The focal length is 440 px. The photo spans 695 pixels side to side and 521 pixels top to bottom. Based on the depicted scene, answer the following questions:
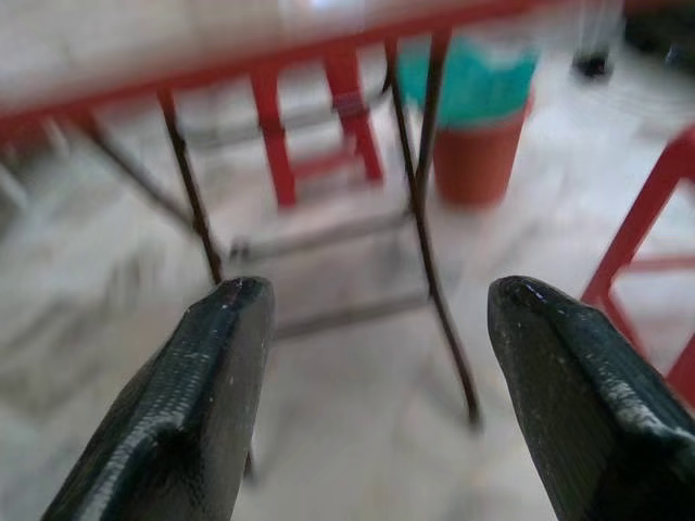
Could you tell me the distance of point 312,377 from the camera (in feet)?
3.070

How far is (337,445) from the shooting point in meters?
0.833

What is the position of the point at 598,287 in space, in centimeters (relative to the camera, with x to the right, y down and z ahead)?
(49.4, 5.6, 85.7)

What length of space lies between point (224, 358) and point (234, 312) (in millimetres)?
11

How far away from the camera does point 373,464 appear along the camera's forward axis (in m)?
0.801

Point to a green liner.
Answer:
(474, 114)

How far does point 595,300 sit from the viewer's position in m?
0.870

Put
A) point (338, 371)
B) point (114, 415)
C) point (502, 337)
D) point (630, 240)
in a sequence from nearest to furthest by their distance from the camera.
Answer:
point (114, 415) < point (502, 337) < point (630, 240) < point (338, 371)

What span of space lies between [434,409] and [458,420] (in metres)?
0.047

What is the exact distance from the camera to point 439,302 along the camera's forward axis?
886mm

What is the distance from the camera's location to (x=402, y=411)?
0.843 metres

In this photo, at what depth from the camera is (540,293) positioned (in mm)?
84

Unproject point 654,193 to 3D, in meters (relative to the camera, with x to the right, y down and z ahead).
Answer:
(0.469, -0.100, 0.664)

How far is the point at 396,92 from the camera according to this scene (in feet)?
2.535

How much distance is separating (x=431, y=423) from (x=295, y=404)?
0.279 m

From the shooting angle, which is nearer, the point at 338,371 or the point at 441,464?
the point at 441,464

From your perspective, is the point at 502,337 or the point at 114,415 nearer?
the point at 114,415

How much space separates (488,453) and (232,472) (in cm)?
81.6
